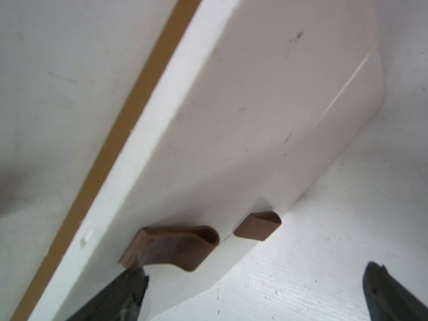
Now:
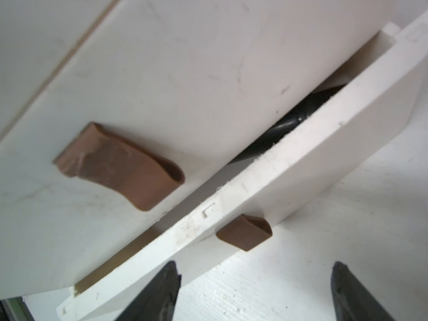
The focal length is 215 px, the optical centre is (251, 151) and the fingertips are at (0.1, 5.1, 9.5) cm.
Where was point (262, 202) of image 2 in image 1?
[268, 197]
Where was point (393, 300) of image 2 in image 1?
[405, 256]
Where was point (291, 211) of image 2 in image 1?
[297, 198]
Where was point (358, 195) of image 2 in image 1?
[358, 172]
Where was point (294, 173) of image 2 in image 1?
[292, 173]
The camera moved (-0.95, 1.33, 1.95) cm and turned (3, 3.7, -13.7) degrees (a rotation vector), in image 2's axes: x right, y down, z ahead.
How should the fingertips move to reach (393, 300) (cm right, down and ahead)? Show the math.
Match in image 1: (405, 256)
Lens distortion: small
Without the rotation = (405, 256) rotated by (-3, -3.7, 13.7) degrees = (360, 298)
Shift in x = 360 - 393 = -33 px
Pixels from centre = 360 - 251 = 109 px
Depth = (focal length * move right - pixels from centre * move ahead) / shift = (215 * (-0.95) - 109 * 1.95) / (-33) = (-204.25 - 212.55) / (-33) = -416.8 / (-33) = 12.6 cm
Right of the camera ≈ 8.3 cm
Down from the camera ≈ 8.1 cm
From the fingertips = (right, down, depth) - fingertips = (8.3, 8.1, 12.6) - (0.1, 5.1, 9.5) = (8.2, 3.0, 3.1) cm
If I closed now, would that point be between the fingertips? no
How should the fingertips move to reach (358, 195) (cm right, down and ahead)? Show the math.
Match in image 1: (358, 172)
Lens distortion: small
Without the rotation = (358, 172) rotated by (-3, -3.7, 13.7) degrees = (333, 205)
Shift in x = 333 - 358 = -25 px
Pixels from centre = 333 - 251 = 82 px
Depth = (focal length * move right - pixels from centre * move ahead) / shift = (215 * (-0.95) - 82 * 1.95) / (-25) = (-204.25 - 159.9) / (-25) = -364.15 / (-25) = 14.6 cm
Right of the camera ≈ 7.3 cm
Down from the camera ≈ 2.7 cm
From the fingertips = (right, down, depth) - fingertips = (7.3, 2.7, 14.6) - (0.1, 5.1, 9.5) = (7.2, -2.4, 5.1) cm
If I closed now, would that point be between the fingertips? no
